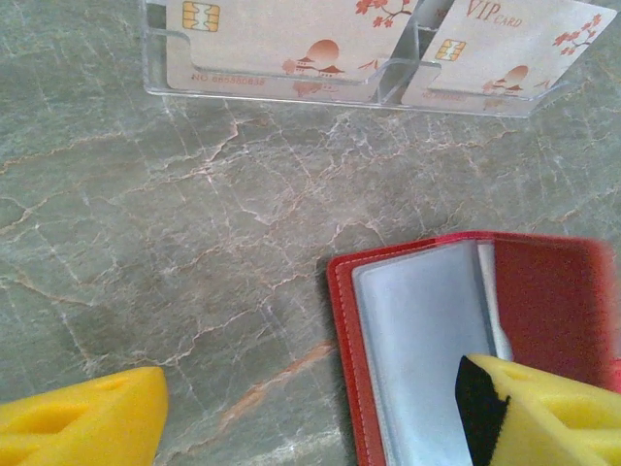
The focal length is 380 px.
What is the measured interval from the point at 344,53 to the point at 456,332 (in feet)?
0.40

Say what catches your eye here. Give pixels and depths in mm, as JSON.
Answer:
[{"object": "credit cards", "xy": [281, 44], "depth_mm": 137}]

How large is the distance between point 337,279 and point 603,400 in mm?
99

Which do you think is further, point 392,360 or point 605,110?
point 605,110

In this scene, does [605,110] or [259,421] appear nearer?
[259,421]

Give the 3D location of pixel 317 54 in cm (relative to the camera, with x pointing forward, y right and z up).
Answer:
(14.4, 0.5, 6.8)

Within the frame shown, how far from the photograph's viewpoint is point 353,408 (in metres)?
0.15

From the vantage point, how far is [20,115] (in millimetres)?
124

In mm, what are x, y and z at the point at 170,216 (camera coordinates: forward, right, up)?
(138, -49, 7)

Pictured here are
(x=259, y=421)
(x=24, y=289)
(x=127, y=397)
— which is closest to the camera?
(x=127, y=397)

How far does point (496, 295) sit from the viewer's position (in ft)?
0.50

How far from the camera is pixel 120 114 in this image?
0.442ft

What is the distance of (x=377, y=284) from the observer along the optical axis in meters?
0.16

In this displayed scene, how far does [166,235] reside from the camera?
0.451 feet

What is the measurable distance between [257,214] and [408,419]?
0.353ft

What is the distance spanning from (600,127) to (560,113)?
36 millimetres

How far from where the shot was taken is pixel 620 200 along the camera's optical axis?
0.24 metres

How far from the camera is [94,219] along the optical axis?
0.424 ft
